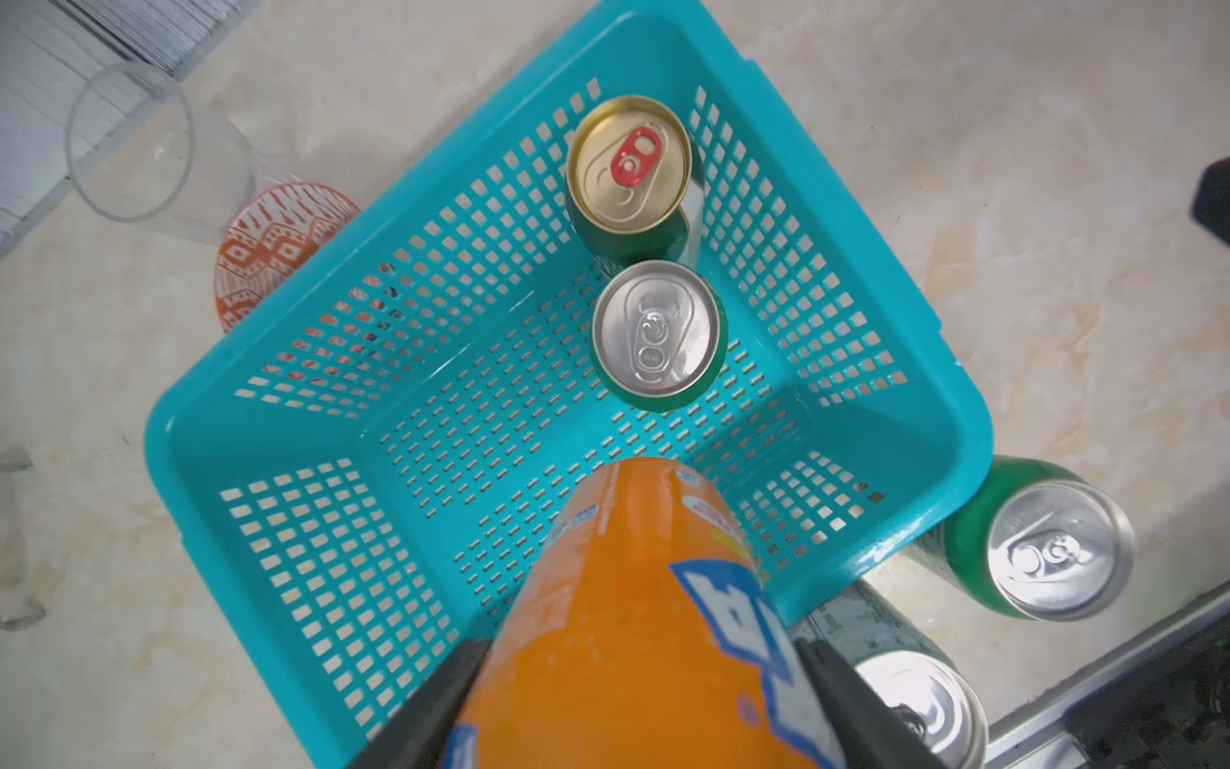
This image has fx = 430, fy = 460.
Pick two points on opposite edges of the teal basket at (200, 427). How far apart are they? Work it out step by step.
True span ≈ 35.2 cm
Edges: (236, 632), (856, 203)
Apparent span = √((856 - 236)² + (632 - 203)²) = 754 px
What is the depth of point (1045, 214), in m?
0.272
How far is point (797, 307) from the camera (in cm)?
22.9
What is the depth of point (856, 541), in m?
0.186
